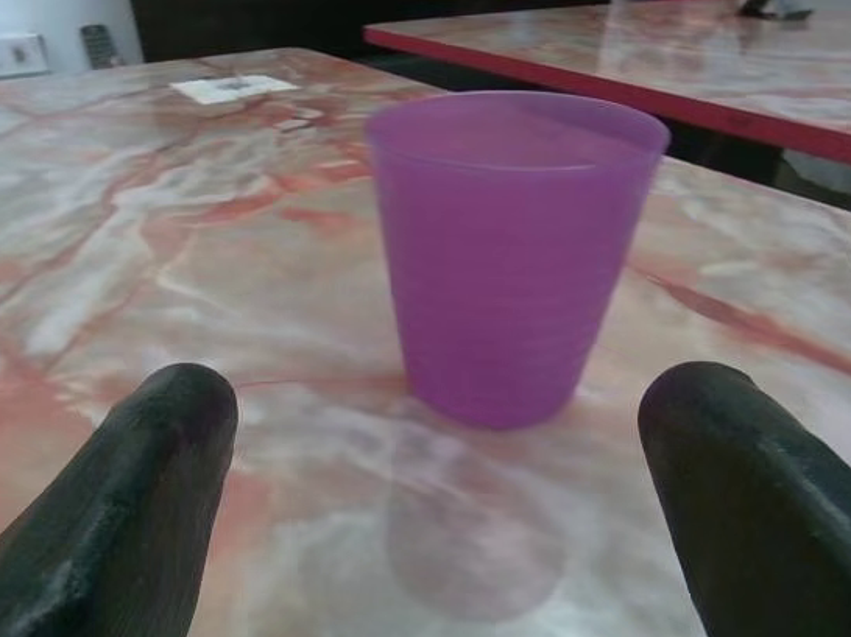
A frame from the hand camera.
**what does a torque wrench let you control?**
How tightly a fastener is turned

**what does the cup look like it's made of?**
It looks like plastic.

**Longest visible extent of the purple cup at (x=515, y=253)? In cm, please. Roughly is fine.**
It measures roughly 9 centimetres.

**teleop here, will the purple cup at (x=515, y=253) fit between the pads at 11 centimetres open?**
Yes.

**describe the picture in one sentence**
A purple cup stands on a glossy marble-patterned table between two dark gripper fingers, with another similar tabletop behind it.

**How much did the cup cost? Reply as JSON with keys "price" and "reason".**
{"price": null, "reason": "can't tell the price from a photo"}

